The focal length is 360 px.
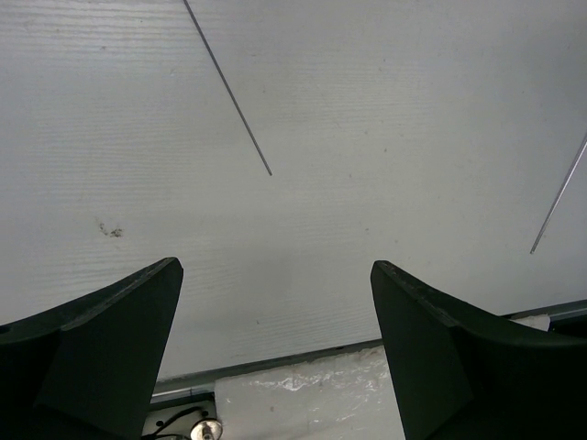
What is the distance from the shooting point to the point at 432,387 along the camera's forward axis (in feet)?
0.299

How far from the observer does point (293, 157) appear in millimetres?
295

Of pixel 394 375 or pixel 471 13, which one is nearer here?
pixel 394 375

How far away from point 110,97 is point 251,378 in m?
0.265

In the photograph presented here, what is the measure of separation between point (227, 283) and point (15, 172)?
17.2cm

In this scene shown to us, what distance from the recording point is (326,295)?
33.8 cm

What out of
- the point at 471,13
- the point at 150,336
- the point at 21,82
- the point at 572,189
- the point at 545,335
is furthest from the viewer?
the point at 572,189

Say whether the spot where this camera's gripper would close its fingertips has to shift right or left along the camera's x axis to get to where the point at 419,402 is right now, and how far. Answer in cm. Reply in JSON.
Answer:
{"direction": "right", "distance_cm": 4.2}

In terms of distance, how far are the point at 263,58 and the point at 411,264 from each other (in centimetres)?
23.4

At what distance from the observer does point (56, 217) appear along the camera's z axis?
257 millimetres

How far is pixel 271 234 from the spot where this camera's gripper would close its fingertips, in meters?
0.158

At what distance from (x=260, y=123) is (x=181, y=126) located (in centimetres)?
6.0

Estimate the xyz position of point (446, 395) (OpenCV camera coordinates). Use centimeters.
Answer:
(3.7, 4.0, 8.3)

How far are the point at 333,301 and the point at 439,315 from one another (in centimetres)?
26.0

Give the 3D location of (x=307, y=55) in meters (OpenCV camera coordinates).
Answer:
(0.014, -0.132, 0.277)

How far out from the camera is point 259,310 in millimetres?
323

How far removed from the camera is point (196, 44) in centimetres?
25.4

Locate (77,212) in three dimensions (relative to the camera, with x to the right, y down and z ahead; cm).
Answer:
(-15.6, -1.0, 26.0)

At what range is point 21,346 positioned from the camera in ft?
0.201

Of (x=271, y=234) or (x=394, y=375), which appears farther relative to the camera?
(x=271, y=234)

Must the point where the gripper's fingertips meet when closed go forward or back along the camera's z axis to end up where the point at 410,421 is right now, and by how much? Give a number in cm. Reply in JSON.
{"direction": "back", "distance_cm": 4.3}

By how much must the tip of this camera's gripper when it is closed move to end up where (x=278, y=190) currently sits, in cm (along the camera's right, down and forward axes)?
(-0.4, -4.6, 14.9)

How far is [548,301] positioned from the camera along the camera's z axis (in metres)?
0.429

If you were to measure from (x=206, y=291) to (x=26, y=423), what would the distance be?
0.786ft

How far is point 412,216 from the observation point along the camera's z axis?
342 mm

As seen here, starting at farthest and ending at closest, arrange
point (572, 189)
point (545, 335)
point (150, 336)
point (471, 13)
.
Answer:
point (572, 189) > point (471, 13) > point (150, 336) > point (545, 335)
